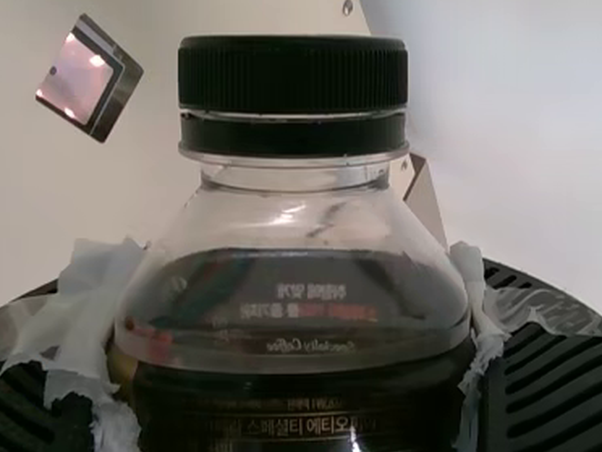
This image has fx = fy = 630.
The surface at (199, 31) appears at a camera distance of 0.43 metres.
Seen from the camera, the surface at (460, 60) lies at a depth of 0.65 metres.
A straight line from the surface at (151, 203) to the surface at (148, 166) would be 0.03 metres long.
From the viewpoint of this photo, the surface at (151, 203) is 0.45 metres away.
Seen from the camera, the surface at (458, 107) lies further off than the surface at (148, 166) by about 0.29 metres.
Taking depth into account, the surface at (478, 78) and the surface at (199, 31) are 0.35 metres apart.
